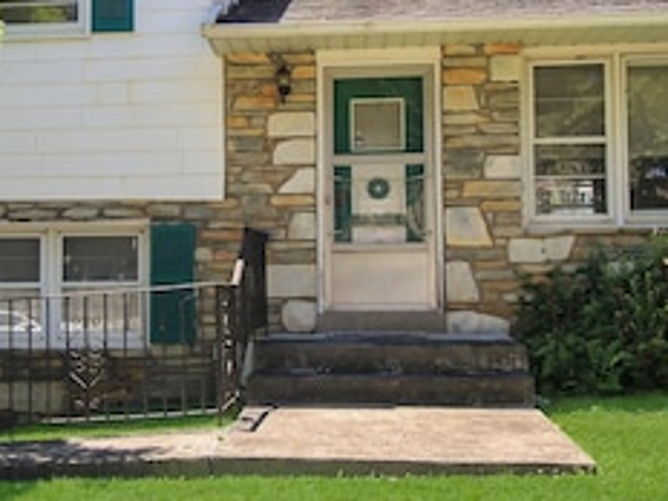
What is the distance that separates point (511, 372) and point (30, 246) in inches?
172

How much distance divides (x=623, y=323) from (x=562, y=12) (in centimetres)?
253

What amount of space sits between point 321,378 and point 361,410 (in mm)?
505

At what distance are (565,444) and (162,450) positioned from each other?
88.4 inches

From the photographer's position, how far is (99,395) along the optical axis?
9.06m

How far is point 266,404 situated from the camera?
25.4 feet

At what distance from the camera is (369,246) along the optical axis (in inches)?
374

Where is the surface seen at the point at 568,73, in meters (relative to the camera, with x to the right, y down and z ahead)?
(2.02, -1.55, 9.66)

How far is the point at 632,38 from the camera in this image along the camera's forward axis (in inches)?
366

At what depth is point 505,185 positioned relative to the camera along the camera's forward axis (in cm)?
932

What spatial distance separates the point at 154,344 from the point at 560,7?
14.5 feet

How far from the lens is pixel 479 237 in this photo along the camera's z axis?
928 cm

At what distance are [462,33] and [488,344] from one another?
2.60 m

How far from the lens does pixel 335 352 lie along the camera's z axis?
8312mm

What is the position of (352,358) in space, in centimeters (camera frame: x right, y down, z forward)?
(13, 83, 834)

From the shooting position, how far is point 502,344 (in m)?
8.36

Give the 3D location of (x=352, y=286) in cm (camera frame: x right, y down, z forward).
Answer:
(15, 31, 951)

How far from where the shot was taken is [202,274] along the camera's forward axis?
30.3ft
